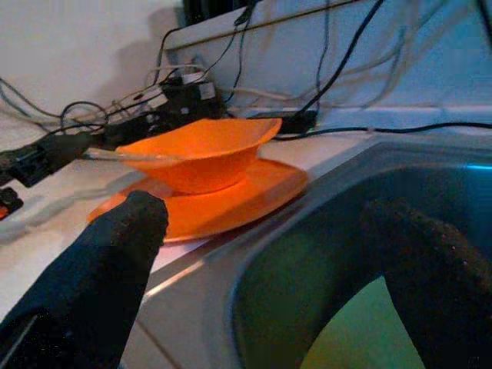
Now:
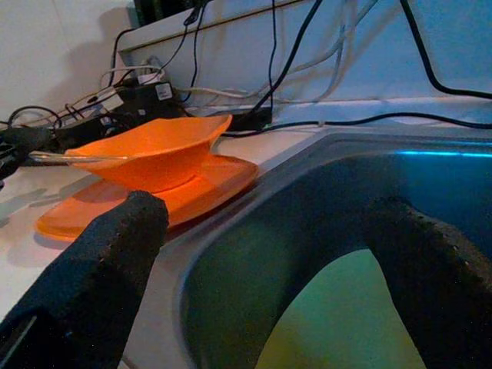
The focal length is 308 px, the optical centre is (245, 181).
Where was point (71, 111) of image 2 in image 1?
[117, 107]
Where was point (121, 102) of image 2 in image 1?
[165, 100]
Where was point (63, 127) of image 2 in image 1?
[110, 124]
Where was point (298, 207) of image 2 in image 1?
[347, 217]
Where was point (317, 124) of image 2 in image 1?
[365, 130]
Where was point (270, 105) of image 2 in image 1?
[316, 109]
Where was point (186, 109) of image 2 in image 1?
[227, 109]
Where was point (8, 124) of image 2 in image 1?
[61, 117]
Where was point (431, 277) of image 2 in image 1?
on the gripper
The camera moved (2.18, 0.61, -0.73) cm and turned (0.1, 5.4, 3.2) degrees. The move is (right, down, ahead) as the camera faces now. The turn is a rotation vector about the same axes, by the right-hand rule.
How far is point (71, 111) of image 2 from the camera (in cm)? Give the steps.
Same point in image 1: (117, 107)
Lens distortion: small
With the camera's turn undone = (117, 107) rotated by (-0.1, -5.4, -3.2) degrees = (77, 113)
Parallax in x = 77 − 71 = 6 px, too small to triangulate
Depth ≈ 77.4 cm
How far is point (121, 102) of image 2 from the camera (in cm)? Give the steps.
Same point in image 1: (165, 100)
Lens distortion: small
With the camera's turn undone = (165, 100) rotated by (-0.1, -5.4, -3.2) degrees = (129, 104)
Parallax in x = 129 − 121 = 8 px, too small to triangulate
Depth ≈ 73.2 cm
